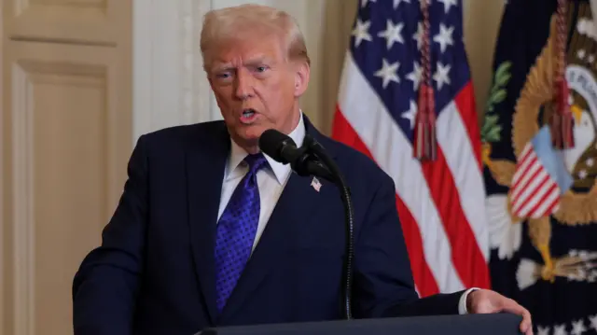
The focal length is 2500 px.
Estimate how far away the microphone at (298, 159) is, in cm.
405.6
